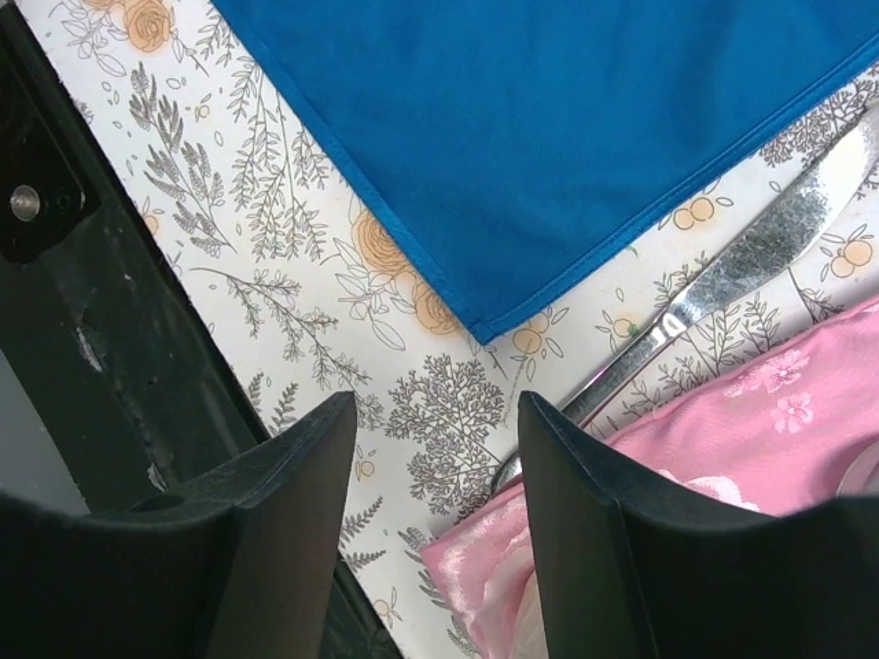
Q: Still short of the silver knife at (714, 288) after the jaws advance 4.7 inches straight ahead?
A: No.
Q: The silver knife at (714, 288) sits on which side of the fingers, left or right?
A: Right.
